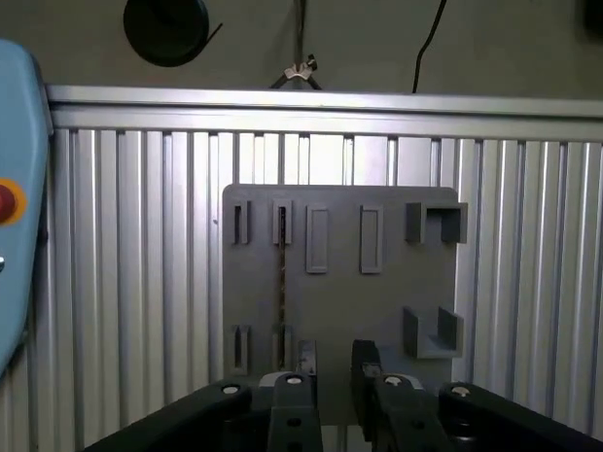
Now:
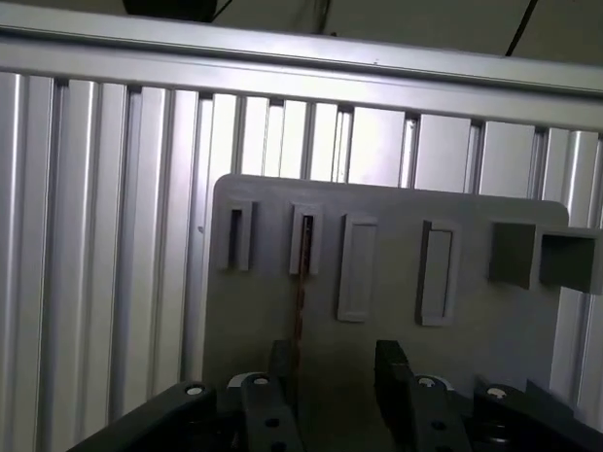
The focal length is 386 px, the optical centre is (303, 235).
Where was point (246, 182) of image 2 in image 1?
[242, 188]
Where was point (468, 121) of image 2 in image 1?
[385, 137]
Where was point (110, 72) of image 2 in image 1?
[151, 124]
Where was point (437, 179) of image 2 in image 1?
[367, 177]
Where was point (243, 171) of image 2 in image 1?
[240, 181]
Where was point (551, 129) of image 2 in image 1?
[443, 139]
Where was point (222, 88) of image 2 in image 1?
[223, 129]
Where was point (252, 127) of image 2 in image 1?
[244, 152]
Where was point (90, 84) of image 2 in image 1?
[139, 132]
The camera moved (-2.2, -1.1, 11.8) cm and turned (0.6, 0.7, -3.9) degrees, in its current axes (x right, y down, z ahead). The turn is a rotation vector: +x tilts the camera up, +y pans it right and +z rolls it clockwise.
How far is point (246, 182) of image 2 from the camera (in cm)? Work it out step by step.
Same point in image 1: (242, 188)
Lens distortion: small
Without the rotation = (242, 188) rotated by (-0.6, -0.7, 3.9) degrees = (240, 188)
Shift in x = 240 − 246 = -6 px, too small to triangulate
Depth ≈ 20.8 cm
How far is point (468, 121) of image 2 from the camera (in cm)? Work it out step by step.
Same point in image 1: (385, 137)
Lens distortion: small
Without the rotation = (385, 137) rotated by (-0.6, -0.7, 3.9) degrees = (386, 147)
Shift in x = 386 − 468 = -82 px
Pixels from centre = 386 − 303 = 83 px
Depth = (focal length × move right − pixels from centre × move ahead) ÷ shift = (386 × (-2.2) − 83 × 11.8) ÷ (-82) = (-849.2 − 979.4) ÷ (-82) = -1828.6 ÷ (-82) = 22.3 cm
